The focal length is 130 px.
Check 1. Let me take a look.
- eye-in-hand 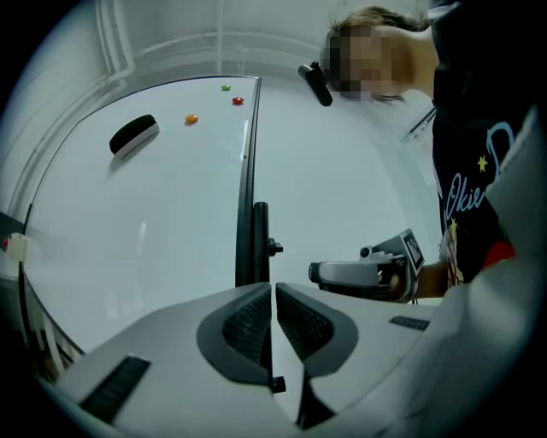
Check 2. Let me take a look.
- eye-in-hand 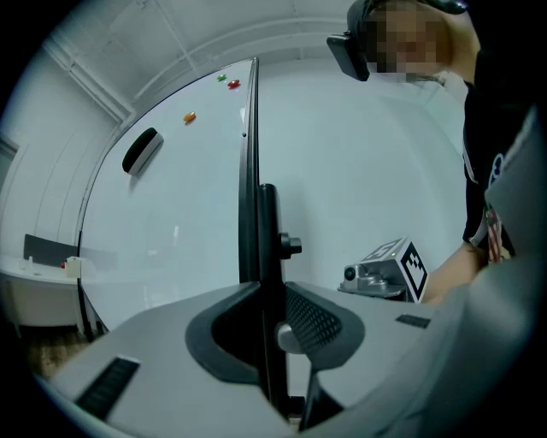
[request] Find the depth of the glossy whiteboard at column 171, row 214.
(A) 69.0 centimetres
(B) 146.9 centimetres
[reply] (A) 69.0 centimetres
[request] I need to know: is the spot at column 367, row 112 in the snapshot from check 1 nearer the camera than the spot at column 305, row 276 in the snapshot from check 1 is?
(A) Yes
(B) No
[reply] (B) No
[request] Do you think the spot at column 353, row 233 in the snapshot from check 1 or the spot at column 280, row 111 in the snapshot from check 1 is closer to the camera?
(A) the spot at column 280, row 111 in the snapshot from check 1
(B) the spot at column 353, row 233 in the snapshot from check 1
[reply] (B) the spot at column 353, row 233 in the snapshot from check 1
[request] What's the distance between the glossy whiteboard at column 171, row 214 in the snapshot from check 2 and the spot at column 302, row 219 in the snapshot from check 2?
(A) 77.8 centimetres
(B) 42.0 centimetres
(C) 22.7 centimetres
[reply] (A) 77.8 centimetres
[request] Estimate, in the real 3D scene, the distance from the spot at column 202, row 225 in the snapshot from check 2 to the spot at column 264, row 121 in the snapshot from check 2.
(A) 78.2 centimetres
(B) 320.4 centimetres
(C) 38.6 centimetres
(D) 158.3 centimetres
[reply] (A) 78.2 centimetres
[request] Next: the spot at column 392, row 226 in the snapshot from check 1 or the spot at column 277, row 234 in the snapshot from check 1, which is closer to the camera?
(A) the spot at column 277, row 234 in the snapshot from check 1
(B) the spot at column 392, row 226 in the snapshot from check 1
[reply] (A) the spot at column 277, row 234 in the snapshot from check 1
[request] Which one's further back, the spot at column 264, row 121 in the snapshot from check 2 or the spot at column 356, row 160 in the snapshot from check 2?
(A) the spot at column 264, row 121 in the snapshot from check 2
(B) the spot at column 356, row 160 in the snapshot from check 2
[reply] (A) the spot at column 264, row 121 in the snapshot from check 2
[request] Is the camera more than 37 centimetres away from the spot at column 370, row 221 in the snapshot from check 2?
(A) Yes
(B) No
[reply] (A) Yes
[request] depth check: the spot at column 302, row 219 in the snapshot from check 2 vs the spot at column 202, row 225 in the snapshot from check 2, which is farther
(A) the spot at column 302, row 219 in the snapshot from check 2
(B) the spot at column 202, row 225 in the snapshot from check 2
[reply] (B) the spot at column 202, row 225 in the snapshot from check 2
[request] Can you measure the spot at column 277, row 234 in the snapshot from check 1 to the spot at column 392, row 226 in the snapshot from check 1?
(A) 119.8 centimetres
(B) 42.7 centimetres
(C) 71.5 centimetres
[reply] (C) 71.5 centimetres
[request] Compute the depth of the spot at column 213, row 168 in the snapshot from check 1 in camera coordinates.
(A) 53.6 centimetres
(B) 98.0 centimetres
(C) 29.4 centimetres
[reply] (A) 53.6 centimetres
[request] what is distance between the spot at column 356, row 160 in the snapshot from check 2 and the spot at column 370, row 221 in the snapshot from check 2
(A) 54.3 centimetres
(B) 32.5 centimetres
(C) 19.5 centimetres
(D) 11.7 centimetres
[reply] (B) 32.5 centimetres
